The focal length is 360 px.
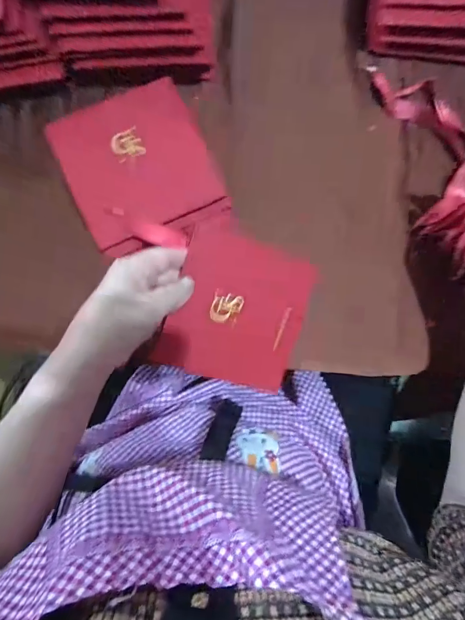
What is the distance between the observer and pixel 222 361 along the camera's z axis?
360 mm

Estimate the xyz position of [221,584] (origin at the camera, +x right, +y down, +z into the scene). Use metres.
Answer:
(-0.007, 0.158, 0.206)

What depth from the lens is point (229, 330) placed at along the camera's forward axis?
360 millimetres

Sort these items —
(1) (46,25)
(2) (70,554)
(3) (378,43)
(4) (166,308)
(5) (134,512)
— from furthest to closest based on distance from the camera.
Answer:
(3) (378,43) → (1) (46,25) → (4) (166,308) → (5) (134,512) → (2) (70,554)

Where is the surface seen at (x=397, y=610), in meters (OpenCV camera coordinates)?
(0.098, 0.179, 0.214)

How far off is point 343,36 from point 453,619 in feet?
1.818

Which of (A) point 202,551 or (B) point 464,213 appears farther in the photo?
(B) point 464,213

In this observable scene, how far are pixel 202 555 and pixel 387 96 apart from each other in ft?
1.597

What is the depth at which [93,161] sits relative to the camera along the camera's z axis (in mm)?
346

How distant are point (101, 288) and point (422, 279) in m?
0.344

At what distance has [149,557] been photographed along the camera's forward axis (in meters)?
0.207

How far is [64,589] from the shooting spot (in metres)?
0.183

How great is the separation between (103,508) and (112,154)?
0.311m

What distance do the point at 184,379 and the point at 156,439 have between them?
7.6 cm

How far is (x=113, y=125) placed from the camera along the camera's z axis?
0.364 metres

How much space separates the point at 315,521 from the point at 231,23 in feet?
1.679

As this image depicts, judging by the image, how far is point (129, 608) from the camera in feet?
0.612

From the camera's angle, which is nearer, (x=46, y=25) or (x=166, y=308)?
(x=166, y=308)

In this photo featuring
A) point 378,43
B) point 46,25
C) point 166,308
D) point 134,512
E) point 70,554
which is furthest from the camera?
point 378,43

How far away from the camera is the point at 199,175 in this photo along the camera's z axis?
0.383 meters

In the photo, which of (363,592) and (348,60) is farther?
(348,60)

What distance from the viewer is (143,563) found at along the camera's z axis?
202mm

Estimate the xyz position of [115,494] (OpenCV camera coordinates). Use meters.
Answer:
(-0.081, 0.128, 0.249)
